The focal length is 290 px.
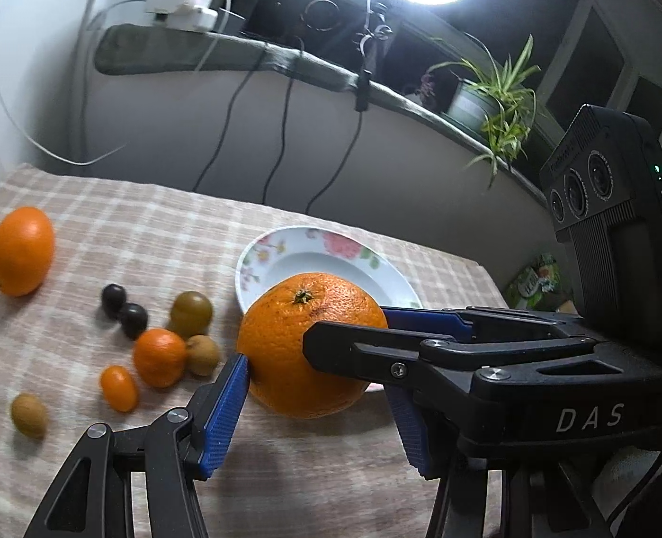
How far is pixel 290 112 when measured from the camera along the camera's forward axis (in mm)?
400

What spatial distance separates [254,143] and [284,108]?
75 millimetres

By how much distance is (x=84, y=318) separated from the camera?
0.158 meters

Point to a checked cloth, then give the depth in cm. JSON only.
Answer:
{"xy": [134, 224], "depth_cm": 24.3}

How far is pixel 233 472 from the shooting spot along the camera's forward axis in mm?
136

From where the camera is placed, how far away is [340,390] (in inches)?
4.33

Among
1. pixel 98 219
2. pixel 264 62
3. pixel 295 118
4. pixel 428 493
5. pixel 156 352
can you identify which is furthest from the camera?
pixel 295 118

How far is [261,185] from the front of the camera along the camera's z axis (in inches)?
18.70

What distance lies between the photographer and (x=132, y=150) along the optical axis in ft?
1.249

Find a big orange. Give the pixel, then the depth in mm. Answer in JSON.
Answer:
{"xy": [280, 343], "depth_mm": 112}

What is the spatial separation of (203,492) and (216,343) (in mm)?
110

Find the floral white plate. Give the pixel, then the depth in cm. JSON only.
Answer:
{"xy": [385, 271], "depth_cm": 31.0}

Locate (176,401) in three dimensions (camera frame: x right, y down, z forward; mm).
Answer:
(-99, 85, 154)

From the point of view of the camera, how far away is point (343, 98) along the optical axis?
1.306 ft

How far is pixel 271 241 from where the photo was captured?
264 millimetres

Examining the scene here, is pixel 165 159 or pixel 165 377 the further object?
pixel 165 159

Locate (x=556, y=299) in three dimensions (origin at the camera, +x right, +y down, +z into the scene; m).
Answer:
(0.694, 0.082, 0.696)

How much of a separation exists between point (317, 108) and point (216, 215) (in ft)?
0.777

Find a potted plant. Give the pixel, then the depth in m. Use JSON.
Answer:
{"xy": [494, 96], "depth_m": 0.439}

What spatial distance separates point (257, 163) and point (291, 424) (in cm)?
40.0

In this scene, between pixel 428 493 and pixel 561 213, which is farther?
pixel 428 493
